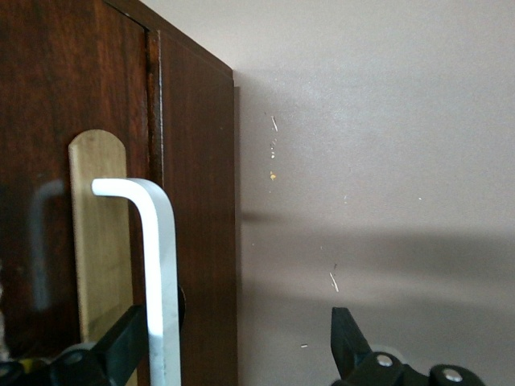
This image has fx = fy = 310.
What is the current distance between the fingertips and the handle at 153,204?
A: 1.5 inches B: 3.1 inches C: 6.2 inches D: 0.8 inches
B
